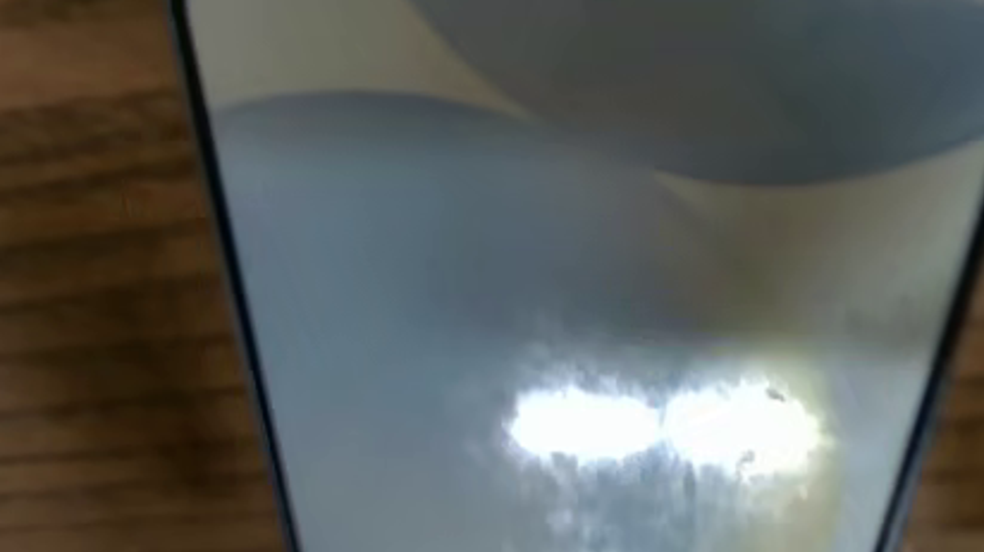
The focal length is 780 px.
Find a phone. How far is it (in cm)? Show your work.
Position in the image: (603, 342)
Edges: (244, 341), (951, 341)
Apparent span = 951 − 244 = 707 px
Actual span ≈ 7.4 cm
Depth = focal length × actual span ÷ apparent span = 780 × 7.4 ÷ 707 = 8.2 cm
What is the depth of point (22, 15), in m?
0.074
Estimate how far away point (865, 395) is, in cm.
8.3
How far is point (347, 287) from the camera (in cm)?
7.8
